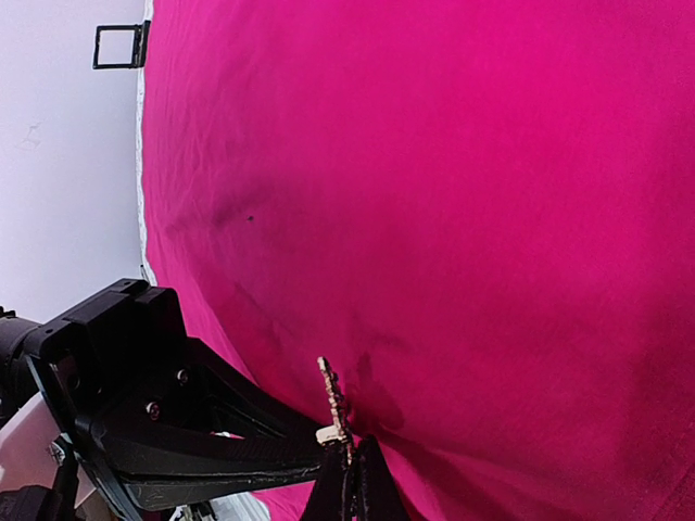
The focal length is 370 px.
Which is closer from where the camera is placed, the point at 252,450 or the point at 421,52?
the point at 421,52

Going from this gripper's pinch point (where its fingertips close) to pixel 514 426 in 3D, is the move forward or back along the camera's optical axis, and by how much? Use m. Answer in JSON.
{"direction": "back", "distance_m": 0.030}

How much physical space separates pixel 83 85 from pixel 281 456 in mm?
704

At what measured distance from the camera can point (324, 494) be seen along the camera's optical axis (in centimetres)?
6.5

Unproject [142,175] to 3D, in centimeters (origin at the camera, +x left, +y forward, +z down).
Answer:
(29.7, 46.6, -12.0)

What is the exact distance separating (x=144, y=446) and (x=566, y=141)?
12.8 centimetres

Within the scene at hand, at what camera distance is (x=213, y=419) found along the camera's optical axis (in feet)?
0.463

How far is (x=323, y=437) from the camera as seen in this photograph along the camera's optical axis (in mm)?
103

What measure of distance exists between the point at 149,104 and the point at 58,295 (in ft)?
1.514

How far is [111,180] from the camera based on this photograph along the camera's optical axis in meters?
0.582

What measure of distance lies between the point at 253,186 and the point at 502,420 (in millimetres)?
121

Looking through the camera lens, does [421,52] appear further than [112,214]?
No

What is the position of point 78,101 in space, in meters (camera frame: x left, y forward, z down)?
(0.483, 0.497, -0.281)

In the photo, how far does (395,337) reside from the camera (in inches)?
3.49

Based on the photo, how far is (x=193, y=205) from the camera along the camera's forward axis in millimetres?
227

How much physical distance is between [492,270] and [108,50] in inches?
28.48

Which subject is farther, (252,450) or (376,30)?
(252,450)

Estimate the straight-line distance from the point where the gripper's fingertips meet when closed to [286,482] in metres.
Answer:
0.031

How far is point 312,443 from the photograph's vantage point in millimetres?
110

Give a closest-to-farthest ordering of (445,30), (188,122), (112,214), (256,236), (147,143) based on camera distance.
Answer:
(445,30), (256,236), (188,122), (147,143), (112,214)

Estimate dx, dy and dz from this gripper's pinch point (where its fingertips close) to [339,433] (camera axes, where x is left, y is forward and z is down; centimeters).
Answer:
(0.4, 0.2, -0.3)

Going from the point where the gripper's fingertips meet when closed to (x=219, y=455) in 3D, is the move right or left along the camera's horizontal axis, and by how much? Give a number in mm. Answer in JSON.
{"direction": "left", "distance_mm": 40}

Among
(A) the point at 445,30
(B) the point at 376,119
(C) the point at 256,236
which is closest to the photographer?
(A) the point at 445,30

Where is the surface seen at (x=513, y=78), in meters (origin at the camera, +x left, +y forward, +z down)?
(-0.028, 0.054, -0.031)

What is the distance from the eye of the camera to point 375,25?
7.7 centimetres

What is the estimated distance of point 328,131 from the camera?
9.8cm

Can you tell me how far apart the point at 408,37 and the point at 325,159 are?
4.2 centimetres
